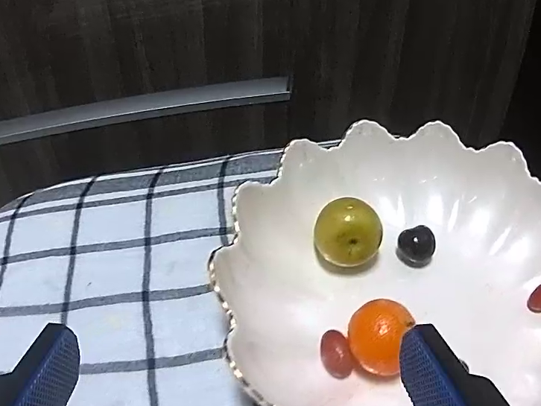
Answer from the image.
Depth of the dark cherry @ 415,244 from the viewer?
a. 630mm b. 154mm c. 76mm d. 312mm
d.
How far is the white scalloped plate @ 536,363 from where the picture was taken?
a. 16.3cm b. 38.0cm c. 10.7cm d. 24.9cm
d.
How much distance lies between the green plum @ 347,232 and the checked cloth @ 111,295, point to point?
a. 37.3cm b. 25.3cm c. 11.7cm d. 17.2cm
d.
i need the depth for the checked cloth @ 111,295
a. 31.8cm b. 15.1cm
a.
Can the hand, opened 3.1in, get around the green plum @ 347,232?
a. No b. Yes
b.
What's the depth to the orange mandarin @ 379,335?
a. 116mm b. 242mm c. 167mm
b.
